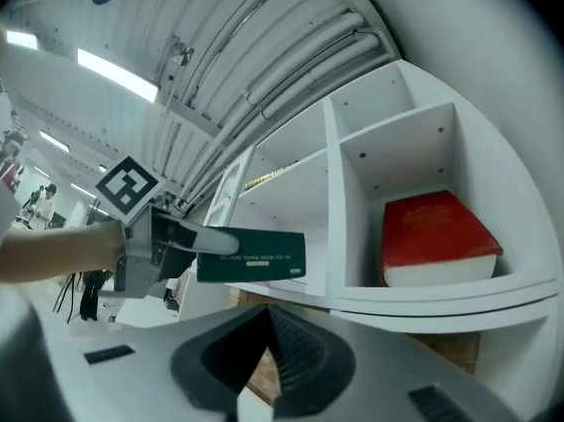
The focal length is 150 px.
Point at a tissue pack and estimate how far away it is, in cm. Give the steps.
Pixel: (250, 258)
Opposite edges: (251, 229), (251, 281)
Size in the image = 281 - 229 = 52 px
True size ~ 6.8 cm
Distance from the camera = focal length * true size / size in the image = 150 * 6.8 / 52 = 19.6 cm
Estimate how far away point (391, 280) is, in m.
0.170
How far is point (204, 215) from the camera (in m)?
2.256
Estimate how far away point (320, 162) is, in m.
0.344
